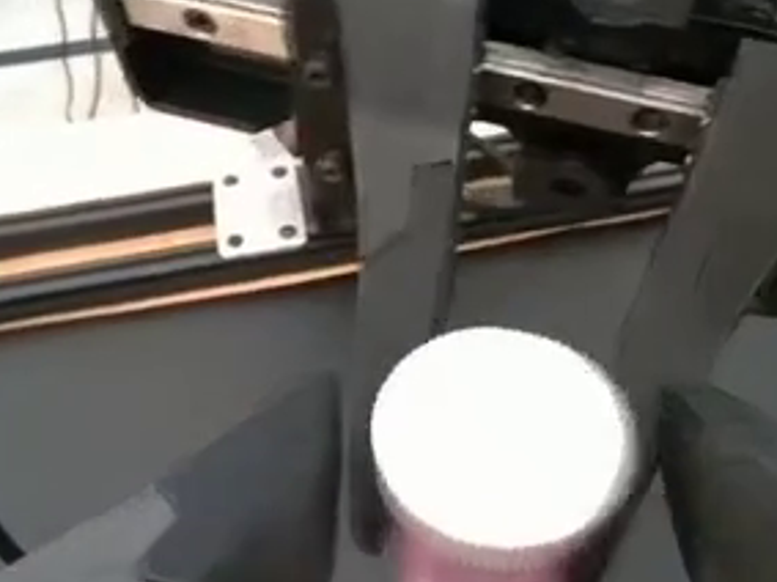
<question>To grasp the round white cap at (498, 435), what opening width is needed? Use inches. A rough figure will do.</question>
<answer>Around 1 inch.</answer>
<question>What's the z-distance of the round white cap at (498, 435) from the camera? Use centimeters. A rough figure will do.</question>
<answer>Around 9 centimeters.</answer>
